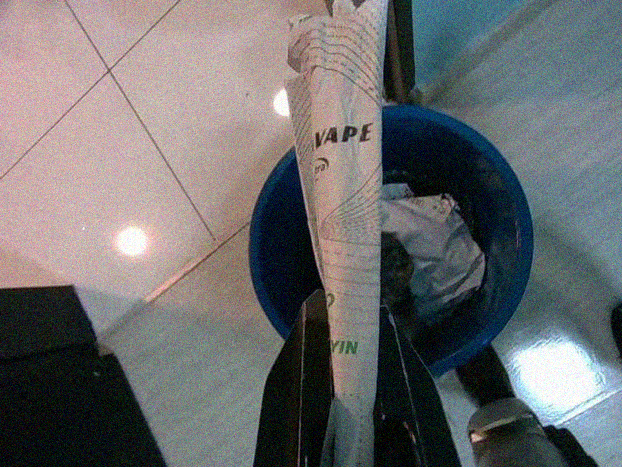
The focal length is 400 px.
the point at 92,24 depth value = 39.2 in
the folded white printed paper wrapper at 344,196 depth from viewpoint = 2.7 in
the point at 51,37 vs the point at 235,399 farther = The point at 51,37
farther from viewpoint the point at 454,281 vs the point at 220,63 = The point at 220,63
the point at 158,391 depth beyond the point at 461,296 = 9.9 in
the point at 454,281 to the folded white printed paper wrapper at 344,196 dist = 19.6 in
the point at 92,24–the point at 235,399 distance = 38.2 in
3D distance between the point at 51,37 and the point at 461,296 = 46.7 in
